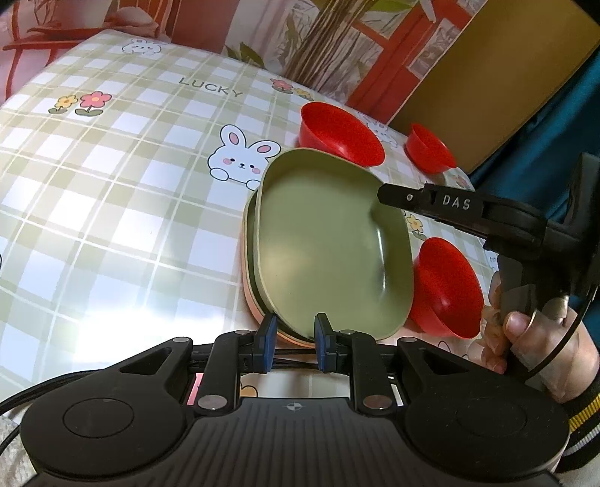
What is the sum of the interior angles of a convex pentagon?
The interior angles of a convex pentagon sum to 540 degrees.
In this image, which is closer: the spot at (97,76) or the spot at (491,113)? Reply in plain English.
Of the spot at (97,76) and the spot at (491,113), nearest the camera position is the spot at (97,76).
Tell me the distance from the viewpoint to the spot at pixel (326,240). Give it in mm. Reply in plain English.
Looking through the camera, the spot at pixel (326,240) is about 201 mm away.
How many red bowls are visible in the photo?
There are three red bowls visible.
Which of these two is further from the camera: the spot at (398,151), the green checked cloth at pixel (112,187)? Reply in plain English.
When the spot at (398,151) and the green checked cloth at pixel (112,187) are compared by camera distance, the farther is the spot at (398,151).
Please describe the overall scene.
A table covered with a pale checked cloth, decorated with cartoon rabbits and flowers, holds a stack of shallow dishes with a green one on top, along with some red bowls. A black gripper extends from the bottom of the picture, and a hand at the right holds another black device. Behind the table are a colourful mural and a blue-green fabric.
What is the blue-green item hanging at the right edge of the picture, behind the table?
It appears to be a piece of blue-green fabric, resembling a curtain.
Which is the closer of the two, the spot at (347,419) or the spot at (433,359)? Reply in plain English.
Between the spot at (347,419) and the spot at (433,359), the lens is nearest to the spot at (347,419).
